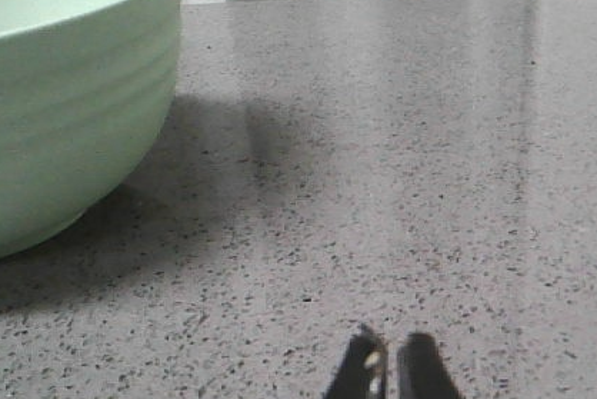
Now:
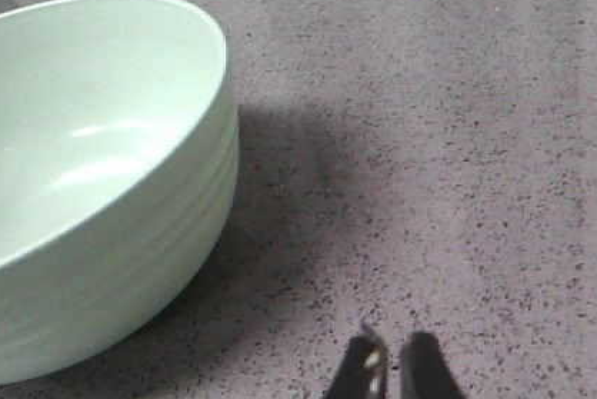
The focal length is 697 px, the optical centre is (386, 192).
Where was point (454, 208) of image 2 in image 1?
[391, 181]
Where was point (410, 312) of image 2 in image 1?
[332, 257]
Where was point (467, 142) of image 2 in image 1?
[412, 135]
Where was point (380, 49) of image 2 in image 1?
[337, 66]
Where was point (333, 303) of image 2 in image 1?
[250, 246]
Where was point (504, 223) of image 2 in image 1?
[441, 196]
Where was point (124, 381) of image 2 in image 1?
[1, 295]
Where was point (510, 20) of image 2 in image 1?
[466, 57]
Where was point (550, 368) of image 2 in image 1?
[473, 308]
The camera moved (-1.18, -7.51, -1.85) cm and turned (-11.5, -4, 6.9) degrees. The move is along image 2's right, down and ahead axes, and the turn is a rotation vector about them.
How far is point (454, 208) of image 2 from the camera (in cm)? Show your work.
Same point in image 1: (391, 181)
Lens distortion: small
Without the rotation = (391, 181) rotated by (11.5, 4, -6.9) degrees = (431, 35)
Shift in y = 35 - 208 = -173 px
Pixels from centre = 35 - 192 = -157 px
Depth = (focal length * move down - pixels from centre * move ahead) / shift = (697 * (-7.51) - (-157) * (-1.85)) / (-173) = (-5234.47 - 290.45) / (-173) = -5524.92 / (-173) = 31.9 cm
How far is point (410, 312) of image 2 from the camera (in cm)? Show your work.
Same point in image 1: (332, 257)
Lens distortion: small
Without the rotation = (332, 257) rotated by (11.5, 4, -6.9) degrees = (381, 120)
Shift in y = 120 - 312 = -192 px
Pixels from centre = 120 - 192 = -72 px
Depth = (focal length * move down - pixels from centre * move ahead) / shift = (697 * (-7.51) - (-72) * (-1.85)) / (-192) = (-5234.47 - 133.2) / (-192) = -5367.67 / (-192) = 28.0 cm
